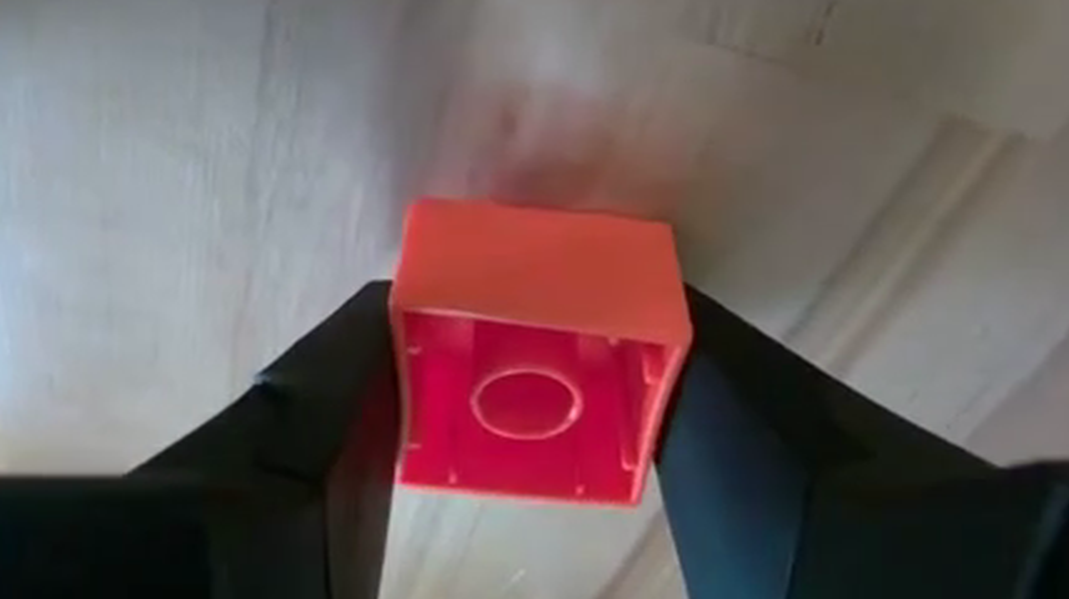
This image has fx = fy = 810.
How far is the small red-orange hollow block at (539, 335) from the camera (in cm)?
9.9
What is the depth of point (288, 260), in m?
0.12
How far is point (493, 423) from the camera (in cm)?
9.5
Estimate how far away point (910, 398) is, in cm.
11.3
